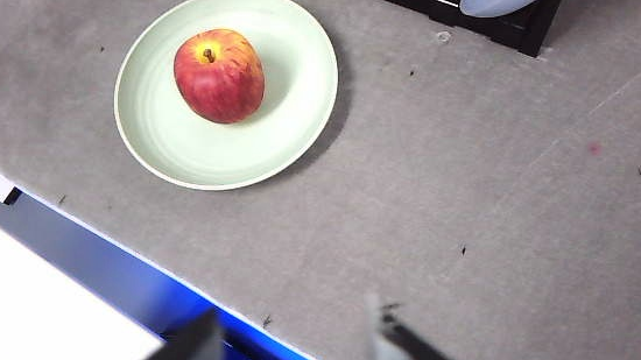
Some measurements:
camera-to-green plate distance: 18.2in
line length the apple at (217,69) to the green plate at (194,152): 3.3in
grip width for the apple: 2.7in
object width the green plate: 7.8in
